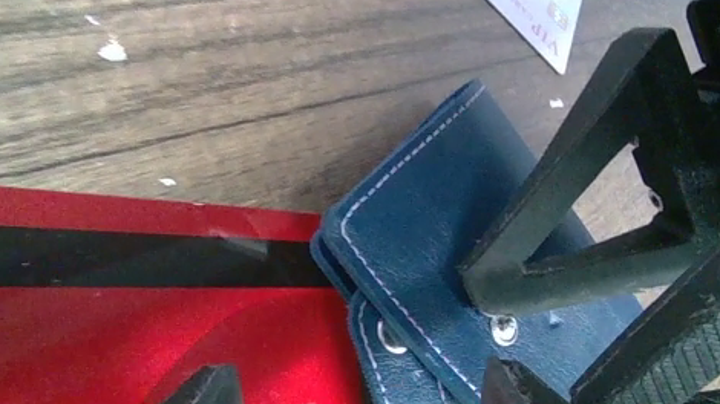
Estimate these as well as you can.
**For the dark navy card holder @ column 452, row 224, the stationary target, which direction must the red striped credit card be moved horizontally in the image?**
right

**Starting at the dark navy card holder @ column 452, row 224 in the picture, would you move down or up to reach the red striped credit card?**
down

